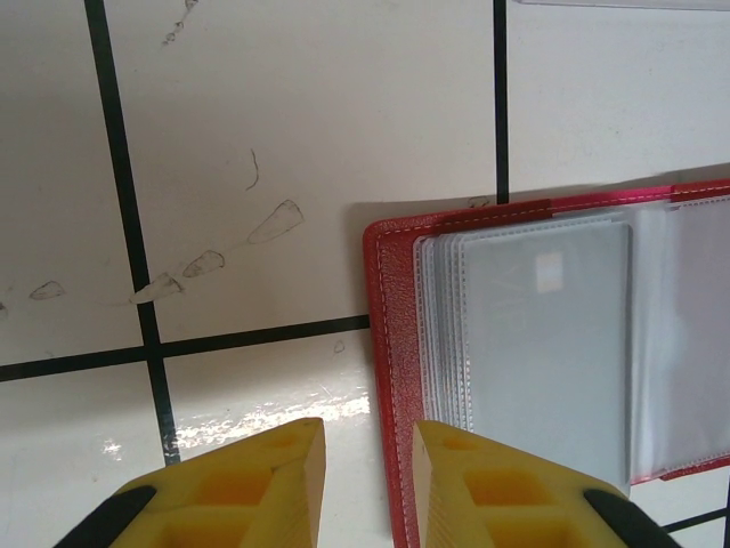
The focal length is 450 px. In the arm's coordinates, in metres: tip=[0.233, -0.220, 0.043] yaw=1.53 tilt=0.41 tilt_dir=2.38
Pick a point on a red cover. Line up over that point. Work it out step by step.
Red cover: pixel (389, 240)
Spot straight below the gripper: (333, 378)
Offset right in the image: about 0.014 m
Offset up in the image: about 0.039 m
Image right, in the arm's axes = (cos(yaw), sin(yaw)) = (cos(1.53), sin(1.53)) = (0.041, 0.999)
Image up, in the arm's axes = (-sin(yaw), cos(yaw)) = (-0.999, 0.041)
Move = offset right * image right + offset up * image up = 0.014 * (0.041, 0.999) + 0.039 * (-0.999, 0.041) = (-0.038, 0.016) m
New position = tip + move = (0.233, -0.220) + (-0.038, 0.016) = (0.195, -0.204) m
Length of the move = sqrt((-0.038)^2 + 0.016^2) = 0.041 m
Lined up before moving (within 0.02 m)? 0.041 >= 0.02, so no
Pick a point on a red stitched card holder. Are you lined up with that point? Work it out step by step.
Red stitched card holder: pixel (556, 328)
Spot straight below the gripper: (333, 378)
Offset right in the image: about 0.060 m
Offset up in the image: about 0.014 m
Image right, in the arm's axes = (cos(yaw), sin(yaw)) = (cos(1.53), sin(1.53)) = (0.041, 0.999)
Image up, in the arm's axes = (-sin(yaw), cos(yaw)) = (-0.999, 0.041)
Move = offset right * image right + offset up * image up = 0.060 * (0.041, 0.999) + 0.014 * (-0.999, 0.041) = (-0.012, 0.061) m
New position = tip + move = (0.233, -0.220) + (-0.012, 0.061) = (0.221, -0.159) m
Length of the move = sqrt((-0.012)^2 + 0.061^2) = 0.062 m
Lined up (within 0.02 m)? 0.062 >= 0.02, so no
